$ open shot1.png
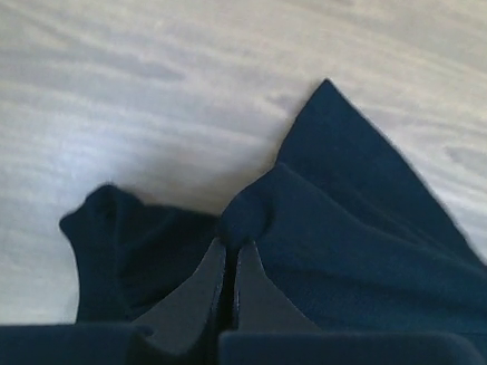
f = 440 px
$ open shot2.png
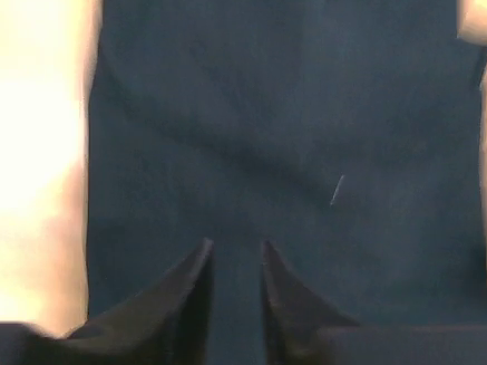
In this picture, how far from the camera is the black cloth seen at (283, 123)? 0.235 meters.
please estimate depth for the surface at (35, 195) 0.199 meters.
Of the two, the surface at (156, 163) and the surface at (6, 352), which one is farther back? The surface at (156, 163).
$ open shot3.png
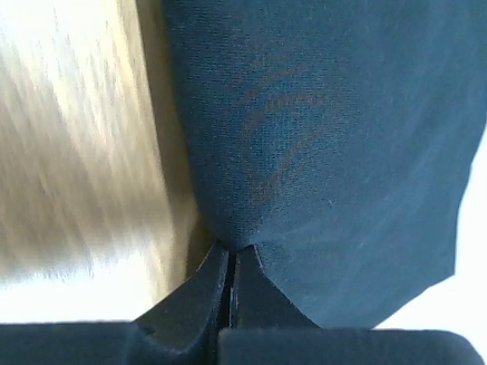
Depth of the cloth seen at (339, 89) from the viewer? 0.167 meters.
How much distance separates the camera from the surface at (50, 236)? 0.132 meters.
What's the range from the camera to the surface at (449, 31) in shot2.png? 0.269 meters.
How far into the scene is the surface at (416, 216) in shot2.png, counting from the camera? 0.264 meters.
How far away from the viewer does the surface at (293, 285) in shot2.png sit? 0.100 meters.
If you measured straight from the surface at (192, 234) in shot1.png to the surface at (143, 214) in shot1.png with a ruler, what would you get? 0.029 meters.
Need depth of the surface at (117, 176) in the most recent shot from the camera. 0.140 meters.
